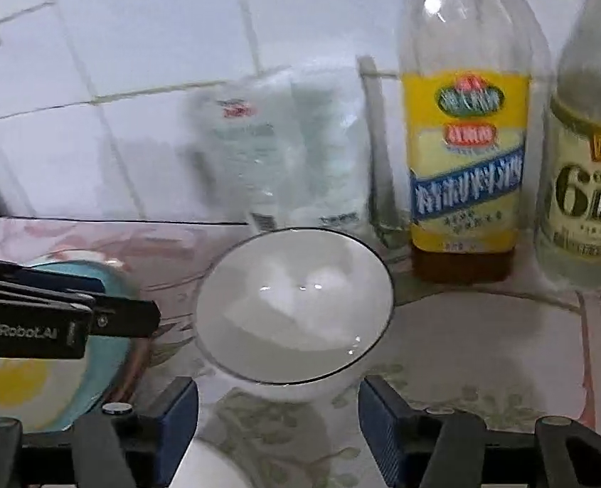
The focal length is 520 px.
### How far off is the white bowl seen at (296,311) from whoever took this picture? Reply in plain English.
Roughly 35.7 centimetres.

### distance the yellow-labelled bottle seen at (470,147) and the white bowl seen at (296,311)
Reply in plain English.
About 15.7 centimetres.

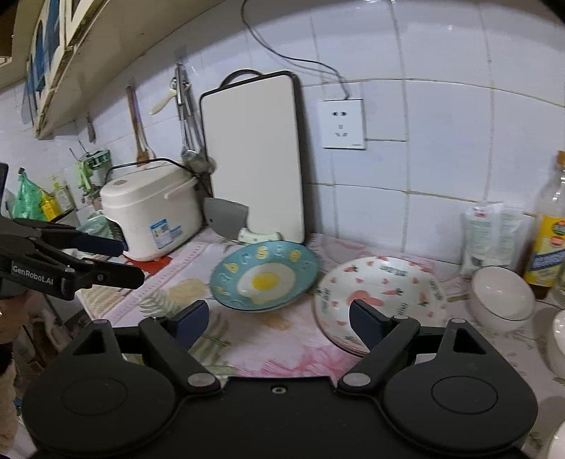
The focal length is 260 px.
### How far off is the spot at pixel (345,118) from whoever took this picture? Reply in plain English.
Roughly 41.9 centimetres.

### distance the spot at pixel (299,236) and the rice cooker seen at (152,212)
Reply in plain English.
About 34.1 centimetres.

